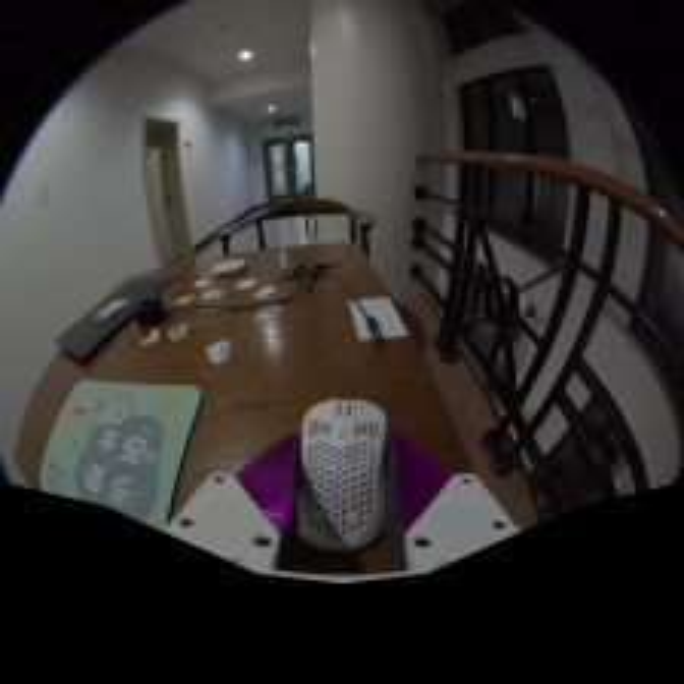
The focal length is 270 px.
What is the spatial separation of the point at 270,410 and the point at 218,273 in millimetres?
386

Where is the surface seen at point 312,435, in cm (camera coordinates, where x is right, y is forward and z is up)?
(-1.7, 14.5, -5.3)

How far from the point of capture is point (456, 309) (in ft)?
3.568

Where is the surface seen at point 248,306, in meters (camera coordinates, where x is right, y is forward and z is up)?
(-0.142, 0.387, 0.052)

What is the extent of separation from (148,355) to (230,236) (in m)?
0.775

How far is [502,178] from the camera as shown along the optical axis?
363.7 cm

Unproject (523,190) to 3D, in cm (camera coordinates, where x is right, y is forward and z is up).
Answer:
(306.3, 314.6, 253.9)

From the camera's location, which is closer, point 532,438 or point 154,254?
point 532,438

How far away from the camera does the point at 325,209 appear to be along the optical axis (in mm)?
1208

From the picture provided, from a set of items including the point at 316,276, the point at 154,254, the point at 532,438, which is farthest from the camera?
the point at 154,254

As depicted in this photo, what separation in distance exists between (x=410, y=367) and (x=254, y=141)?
717.8 cm

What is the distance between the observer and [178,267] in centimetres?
59.7

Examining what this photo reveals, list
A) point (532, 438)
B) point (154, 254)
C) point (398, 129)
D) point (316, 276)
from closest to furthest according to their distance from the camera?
point (316, 276) < point (532, 438) < point (398, 129) < point (154, 254)

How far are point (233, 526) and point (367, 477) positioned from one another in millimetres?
83

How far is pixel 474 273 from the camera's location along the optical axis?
3.094 feet

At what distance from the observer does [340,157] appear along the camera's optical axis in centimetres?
123.4

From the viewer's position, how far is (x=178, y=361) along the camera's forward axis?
0.935ft

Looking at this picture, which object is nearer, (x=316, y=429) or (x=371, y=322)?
(x=316, y=429)

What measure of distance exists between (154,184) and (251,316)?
346.1 cm

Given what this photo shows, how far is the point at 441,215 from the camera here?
1495mm

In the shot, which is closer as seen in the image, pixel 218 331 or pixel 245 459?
pixel 245 459

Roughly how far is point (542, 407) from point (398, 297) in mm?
1180

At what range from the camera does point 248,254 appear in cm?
61.6
